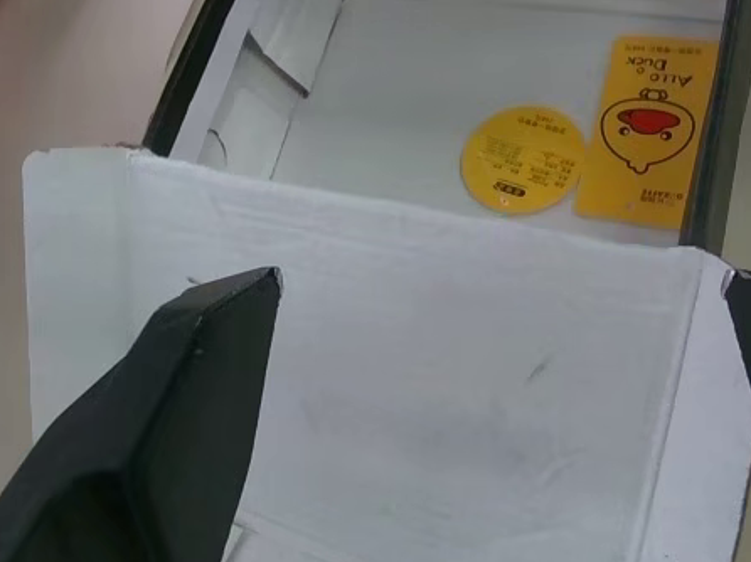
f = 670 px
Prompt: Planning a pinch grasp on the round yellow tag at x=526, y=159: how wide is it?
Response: About 4.5 centimetres

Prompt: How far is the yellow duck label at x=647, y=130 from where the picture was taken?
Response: About 23.4 centimetres

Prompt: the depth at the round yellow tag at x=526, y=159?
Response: About 24.2 centimetres

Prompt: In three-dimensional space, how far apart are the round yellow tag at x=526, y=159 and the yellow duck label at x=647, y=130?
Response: About 4.4 centimetres

